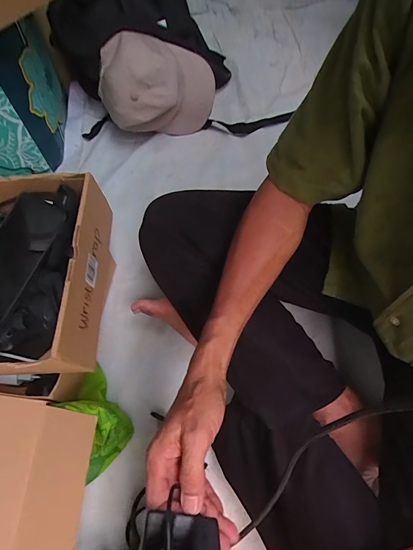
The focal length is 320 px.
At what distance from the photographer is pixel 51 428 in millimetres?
414

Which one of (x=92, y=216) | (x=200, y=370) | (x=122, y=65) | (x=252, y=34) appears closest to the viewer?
(x=200, y=370)

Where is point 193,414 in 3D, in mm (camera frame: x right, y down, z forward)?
(-11, 122, 283)

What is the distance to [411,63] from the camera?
0.787 feet

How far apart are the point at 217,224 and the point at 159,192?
12.98 inches

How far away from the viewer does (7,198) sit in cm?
49.8

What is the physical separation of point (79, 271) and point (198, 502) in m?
0.278

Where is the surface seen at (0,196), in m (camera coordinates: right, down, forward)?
(-0.315, -0.120, 0.494)

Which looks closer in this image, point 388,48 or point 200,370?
point 388,48

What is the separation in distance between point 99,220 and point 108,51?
14.86 inches

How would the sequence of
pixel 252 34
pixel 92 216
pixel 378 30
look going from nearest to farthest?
1. pixel 378 30
2. pixel 92 216
3. pixel 252 34

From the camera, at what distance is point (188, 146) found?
2.502 ft

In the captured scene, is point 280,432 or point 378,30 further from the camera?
point 280,432

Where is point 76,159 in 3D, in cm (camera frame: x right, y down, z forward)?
(-29.4, -26.3, 73.5)

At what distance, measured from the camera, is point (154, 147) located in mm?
755

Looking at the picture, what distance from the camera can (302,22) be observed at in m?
1.007

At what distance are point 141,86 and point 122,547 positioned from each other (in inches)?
30.54

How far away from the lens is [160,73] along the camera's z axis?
25.63 inches

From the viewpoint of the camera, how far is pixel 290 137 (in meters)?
0.349

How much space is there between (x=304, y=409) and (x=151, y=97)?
0.631 m

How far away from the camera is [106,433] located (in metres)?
0.403

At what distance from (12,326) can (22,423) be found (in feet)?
0.414
